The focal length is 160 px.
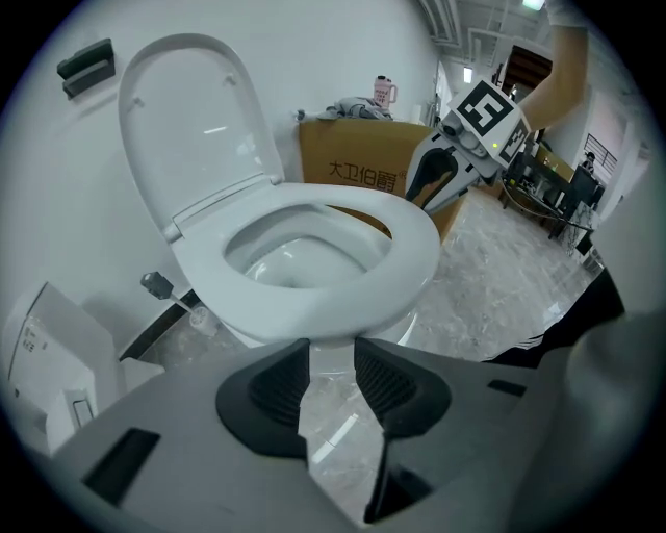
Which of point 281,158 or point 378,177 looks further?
point 281,158

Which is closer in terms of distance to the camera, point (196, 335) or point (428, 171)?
point (428, 171)

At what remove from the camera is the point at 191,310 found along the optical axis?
0.547m

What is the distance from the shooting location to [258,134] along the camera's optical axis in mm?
362

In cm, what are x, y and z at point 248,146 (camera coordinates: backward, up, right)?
(-37.0, 35.5, -24.9)

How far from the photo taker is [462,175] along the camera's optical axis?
15.4 cm

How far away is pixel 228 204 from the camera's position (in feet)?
1.213

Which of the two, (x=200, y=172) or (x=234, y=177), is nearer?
(x=200, y=172)

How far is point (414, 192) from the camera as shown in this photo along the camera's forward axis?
21.6 cm

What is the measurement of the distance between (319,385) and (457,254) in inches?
41.98

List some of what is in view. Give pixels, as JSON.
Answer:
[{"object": "lid", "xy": [197, 115]}, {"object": "toilet brush", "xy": [167, 292]}, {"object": "seat", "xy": [343, 296]}]

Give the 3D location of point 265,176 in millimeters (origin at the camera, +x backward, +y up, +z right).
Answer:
(-438, 281, -209)

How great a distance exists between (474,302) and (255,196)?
1050 millimetres

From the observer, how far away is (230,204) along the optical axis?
37.3 cm

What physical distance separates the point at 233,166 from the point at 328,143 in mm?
457

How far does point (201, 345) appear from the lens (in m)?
0.523

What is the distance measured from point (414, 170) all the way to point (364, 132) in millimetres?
465

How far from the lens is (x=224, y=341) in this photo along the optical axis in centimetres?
53.7
